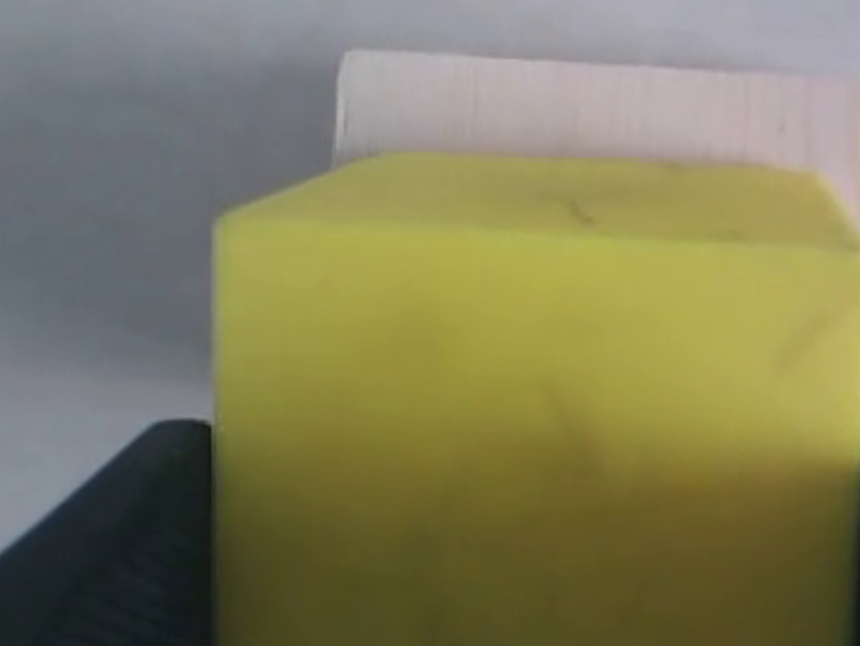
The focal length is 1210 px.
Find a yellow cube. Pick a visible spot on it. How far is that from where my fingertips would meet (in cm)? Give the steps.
Where the fingertips would meet: pixel (530, 509), depth ~ 12.0 cm
Yellow cube: pixel (544, 426), depth ~ 10.1 cm
Forward = object depth - fingertip depth = 10.1 - 12.0 = -1.9 cm
Right of the fingertips ~ 0.1 cm
Down from the fingertips ~ -1.2 cm
Straight-line distance = sqrt(forward**2 + right**2 + down**2) = sqrt((-1.9)**2 + 0.1**2 + (-1.2)**2) = 2.2 cm
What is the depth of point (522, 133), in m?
0.171
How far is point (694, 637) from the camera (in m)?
0.078
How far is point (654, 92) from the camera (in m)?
0.168
